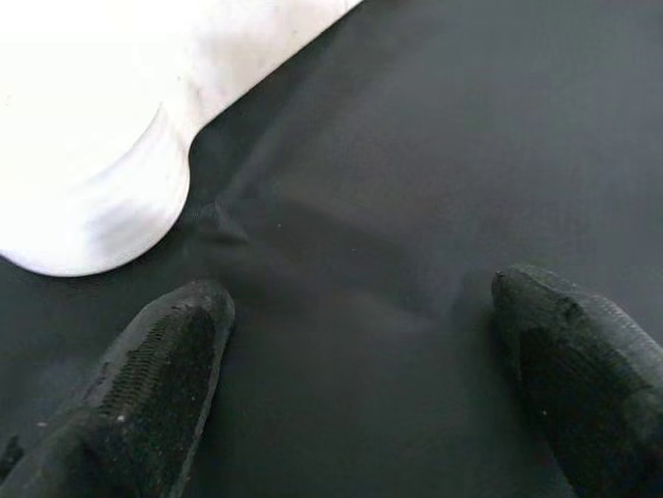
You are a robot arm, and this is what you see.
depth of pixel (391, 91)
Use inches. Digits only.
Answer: 5.7
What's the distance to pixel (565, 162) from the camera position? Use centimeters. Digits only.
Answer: 13.5
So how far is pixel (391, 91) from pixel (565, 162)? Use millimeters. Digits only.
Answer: 62
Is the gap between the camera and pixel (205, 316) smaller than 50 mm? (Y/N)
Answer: N
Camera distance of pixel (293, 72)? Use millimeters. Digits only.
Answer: 150
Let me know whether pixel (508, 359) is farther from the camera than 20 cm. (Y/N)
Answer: N
